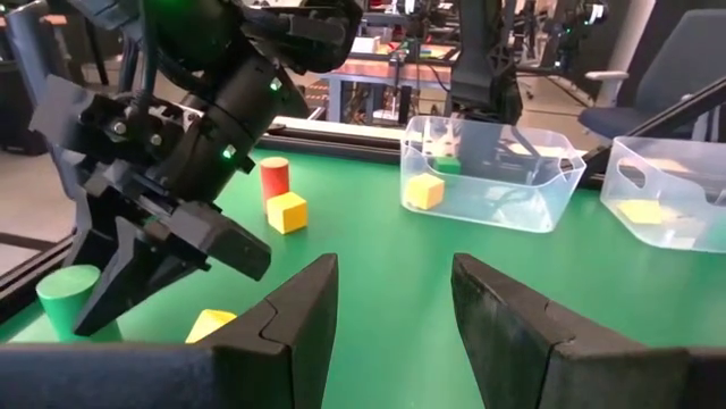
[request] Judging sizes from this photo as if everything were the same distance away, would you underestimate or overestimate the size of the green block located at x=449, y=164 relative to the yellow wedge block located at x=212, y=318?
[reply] underestimate
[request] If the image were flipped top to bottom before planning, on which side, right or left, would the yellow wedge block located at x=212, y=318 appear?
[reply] left
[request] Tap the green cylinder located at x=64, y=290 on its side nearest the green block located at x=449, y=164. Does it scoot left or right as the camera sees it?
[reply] left
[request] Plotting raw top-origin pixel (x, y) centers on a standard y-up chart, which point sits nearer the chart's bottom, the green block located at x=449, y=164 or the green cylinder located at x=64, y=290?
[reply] the green block
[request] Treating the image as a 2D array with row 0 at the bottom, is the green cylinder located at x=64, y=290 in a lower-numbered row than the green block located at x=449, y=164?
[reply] yes
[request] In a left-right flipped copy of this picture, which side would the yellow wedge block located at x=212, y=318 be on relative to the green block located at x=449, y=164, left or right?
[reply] right
